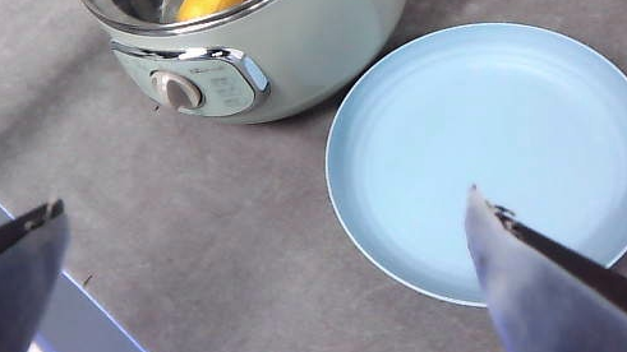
For the gripper to line itself up with the light-blue plate @ (515,111), does it need to move left or right? Format: JSON Answer: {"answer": "right"}
Would the fingertips undershoot the light-blue plate @ (515,111) if the gripper advanced 17 in? Format: JSON Answer: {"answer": false}
